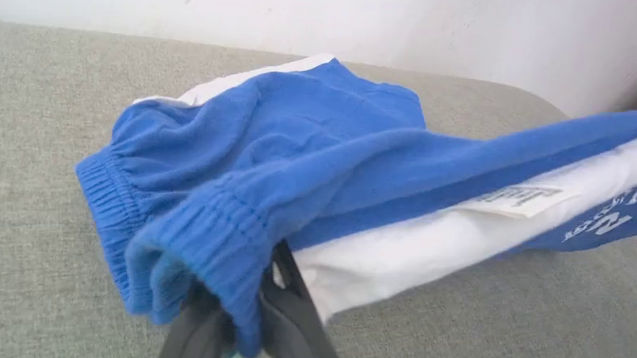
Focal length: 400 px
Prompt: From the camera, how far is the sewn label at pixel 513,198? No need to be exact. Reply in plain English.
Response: The sewn label at pixel 513,198 is at a depth of 6 in.

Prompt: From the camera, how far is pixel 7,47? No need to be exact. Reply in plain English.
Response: Pixel 7,47 is at a depth of 10 in.

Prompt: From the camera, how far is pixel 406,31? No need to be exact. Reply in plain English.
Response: Pixel 406,31 is at a depth of 25 in.

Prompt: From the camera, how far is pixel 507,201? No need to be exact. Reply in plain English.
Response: Pixel 507,201 is at a depth of 6 in.

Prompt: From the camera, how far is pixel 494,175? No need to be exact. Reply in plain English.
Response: Pixel 494,175 is at a depth of 6 in.

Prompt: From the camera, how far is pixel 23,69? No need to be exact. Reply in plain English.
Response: Pixel 23,69 is at a depth of 10 in.

